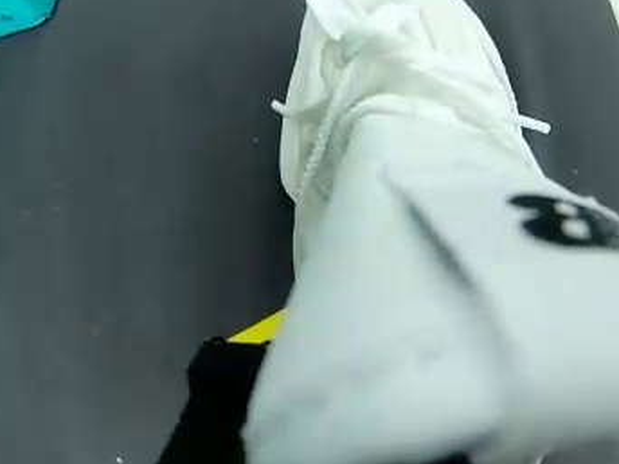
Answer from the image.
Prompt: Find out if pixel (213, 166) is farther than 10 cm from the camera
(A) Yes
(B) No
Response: A

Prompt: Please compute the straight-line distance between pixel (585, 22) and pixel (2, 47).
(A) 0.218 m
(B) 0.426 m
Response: B

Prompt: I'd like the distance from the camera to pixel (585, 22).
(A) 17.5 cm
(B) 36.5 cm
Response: A

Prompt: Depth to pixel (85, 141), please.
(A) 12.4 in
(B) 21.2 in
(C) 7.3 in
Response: C

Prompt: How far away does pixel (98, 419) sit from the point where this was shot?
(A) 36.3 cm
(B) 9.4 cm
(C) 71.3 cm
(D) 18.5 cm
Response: D

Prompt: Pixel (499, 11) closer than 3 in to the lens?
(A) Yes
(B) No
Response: B

